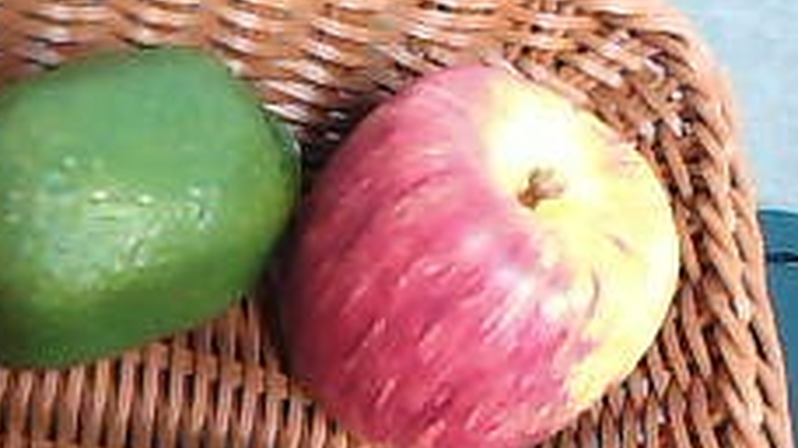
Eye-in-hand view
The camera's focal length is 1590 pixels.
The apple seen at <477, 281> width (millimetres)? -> The true width of the apple seen at <477, 281> is 68mm.
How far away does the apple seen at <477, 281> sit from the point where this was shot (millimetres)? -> The distance between the lens and the apple seen at <477, 281> is 280mm.
